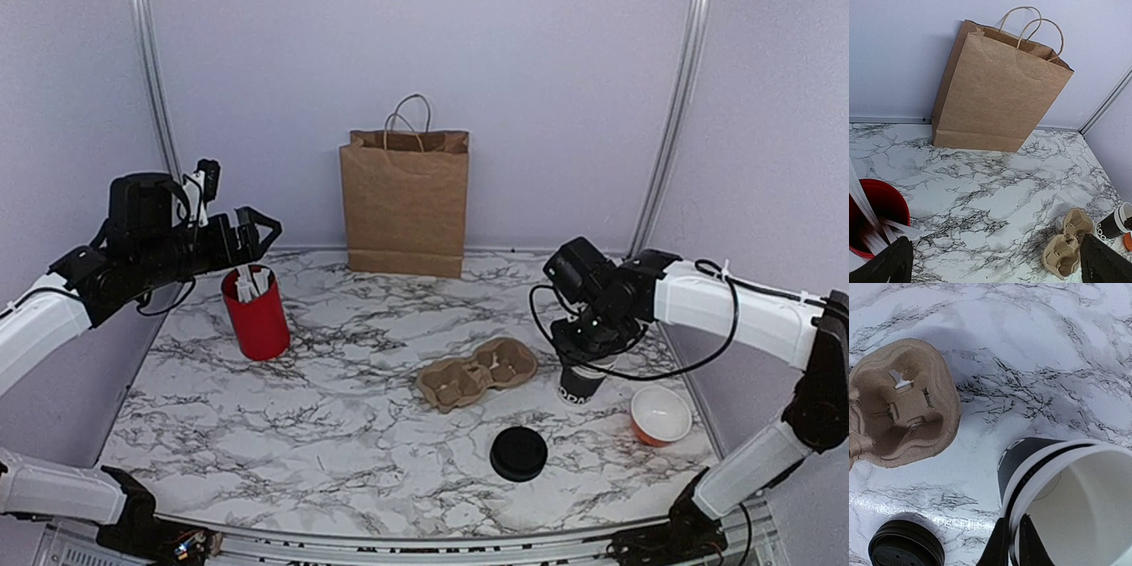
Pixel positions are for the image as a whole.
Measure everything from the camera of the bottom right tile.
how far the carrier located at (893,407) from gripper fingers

approx. 16.8 centimeters

